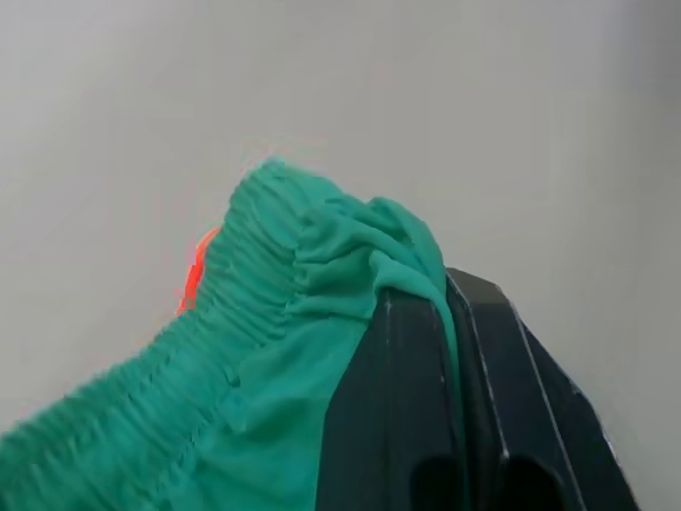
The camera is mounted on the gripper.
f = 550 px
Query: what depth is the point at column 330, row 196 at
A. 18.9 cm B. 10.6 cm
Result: B
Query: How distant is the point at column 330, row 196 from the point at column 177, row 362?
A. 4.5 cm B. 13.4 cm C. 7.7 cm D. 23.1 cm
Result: A
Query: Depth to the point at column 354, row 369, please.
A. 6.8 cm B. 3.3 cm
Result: A
